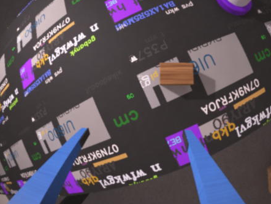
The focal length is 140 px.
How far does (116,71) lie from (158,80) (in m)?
0.085

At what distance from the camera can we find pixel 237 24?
0.724ft

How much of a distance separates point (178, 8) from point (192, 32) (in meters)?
0.065

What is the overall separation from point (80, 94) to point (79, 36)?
0.135 m

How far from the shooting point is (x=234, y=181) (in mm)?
1025

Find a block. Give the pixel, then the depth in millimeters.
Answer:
[176,73], 219 millimeters

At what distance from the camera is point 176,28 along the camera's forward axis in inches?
9.89

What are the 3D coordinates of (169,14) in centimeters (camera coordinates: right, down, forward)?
(6.6, -17.9, 25.2)

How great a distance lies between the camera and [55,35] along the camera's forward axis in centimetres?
31.2

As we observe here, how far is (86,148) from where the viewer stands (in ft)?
1.014

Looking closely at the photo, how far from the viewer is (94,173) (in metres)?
0.311

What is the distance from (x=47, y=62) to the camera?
32.1 centimetres

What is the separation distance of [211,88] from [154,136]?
0.479 feet

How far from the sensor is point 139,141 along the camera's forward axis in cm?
28.1

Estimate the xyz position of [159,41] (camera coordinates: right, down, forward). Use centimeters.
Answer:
(4.4, -11.8, 26.0)
